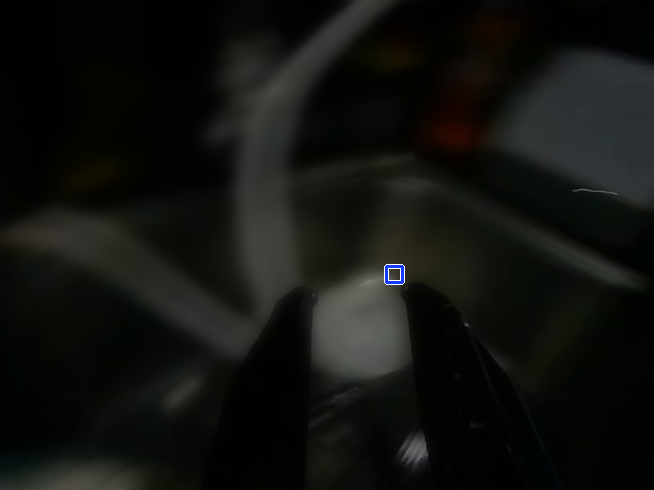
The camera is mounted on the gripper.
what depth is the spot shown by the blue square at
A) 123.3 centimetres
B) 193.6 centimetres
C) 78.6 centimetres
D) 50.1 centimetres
D
